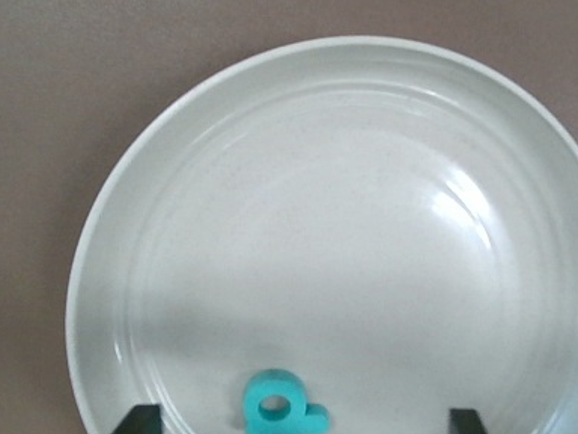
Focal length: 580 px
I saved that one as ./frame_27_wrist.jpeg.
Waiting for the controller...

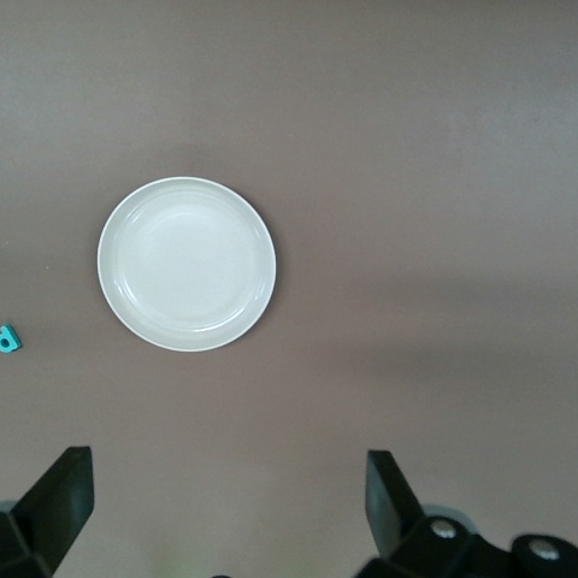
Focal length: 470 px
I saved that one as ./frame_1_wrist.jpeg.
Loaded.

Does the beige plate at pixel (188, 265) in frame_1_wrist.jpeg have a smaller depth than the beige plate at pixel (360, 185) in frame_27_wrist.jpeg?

No.

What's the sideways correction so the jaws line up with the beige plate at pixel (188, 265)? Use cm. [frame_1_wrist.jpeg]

7.4 centimeters to the left.

